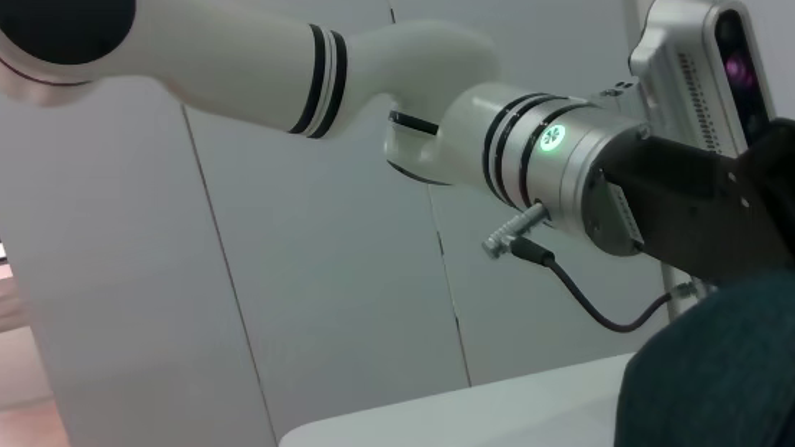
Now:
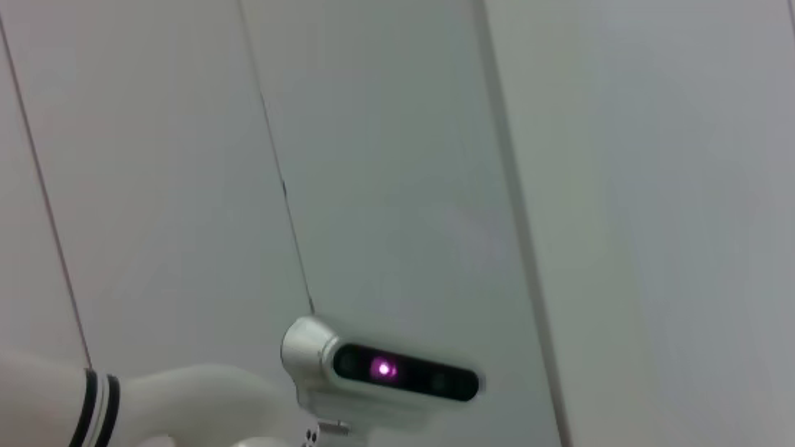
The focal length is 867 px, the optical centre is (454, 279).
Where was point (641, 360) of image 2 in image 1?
hidden
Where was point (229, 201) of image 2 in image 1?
[334, 14]
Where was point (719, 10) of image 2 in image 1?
out of view
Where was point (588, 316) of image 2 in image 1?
hidden
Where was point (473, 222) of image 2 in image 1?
[583, 36]
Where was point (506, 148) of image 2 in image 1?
out of view
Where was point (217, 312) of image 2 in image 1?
hidden
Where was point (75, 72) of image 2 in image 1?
out of view
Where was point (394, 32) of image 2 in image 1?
out of view
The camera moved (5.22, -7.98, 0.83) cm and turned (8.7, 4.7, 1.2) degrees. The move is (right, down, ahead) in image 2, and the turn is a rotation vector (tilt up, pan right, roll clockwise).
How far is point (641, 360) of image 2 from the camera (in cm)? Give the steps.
Same point in image 1: hidden, so can't triangulate
Estimated depth ≈ 101.8 cm
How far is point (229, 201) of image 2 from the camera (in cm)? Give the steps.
Same point in image 1: (334, 14)
Lens distortion: small
Without the rotation = (334, 14) rotated by (-8.7, -4.7, -1.2) degrees = (262, 153)
Disparity in y = 153 − 201 = -48 px
Pixels from centre = 153 − 279 = -126 px
Depth = (focal length × move down − pixels from centre × move ahead) ÷ disparity = (867 × (-7.98) − (-126) × 0.83) ÷ (-48) = (-6918.66 − (-104.58)) ÷ (-48) = -6814.08 ÷ (-48) = 142.0 cm
